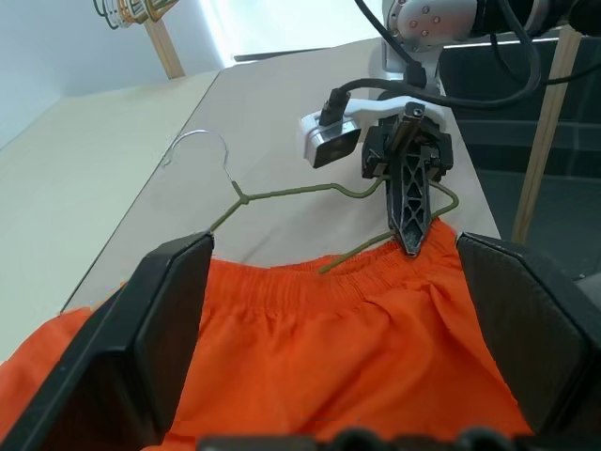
The spot at pixel (x=528, y=263) further away than the spot at pixel (x=419, y=163)? Reply YES or NO.
NO.
Need depth of the spot at pixel (x=404, y=138) from the camera.
0.287 m.
Estimate the true distance between the spot at pixel (x=15, y=379) and the spot at pixel (x=565, y=395).
0.349 m.
Based on this photo, what's the distance between the spot at pixel (x=419, y=163) and the spot at pixel (x=418, y=297)?
0.109 m.
how far away is the spot at pixel (x=404, y=138) from the spot at pixel (x=528, y=263)
0.227 m.
In this picture, how far from the camera is the spot at pixel (x=191, y=226)?
0.404 m.
Say which is nearer to the lens: the spot at pixel (x=565, y=395) or the spot at pixel (x=15, y=379).
The spot at pixel (x=565, y=395).
What is the depth value of the spot at pixel (x=418, y=297)?
0.265 m.
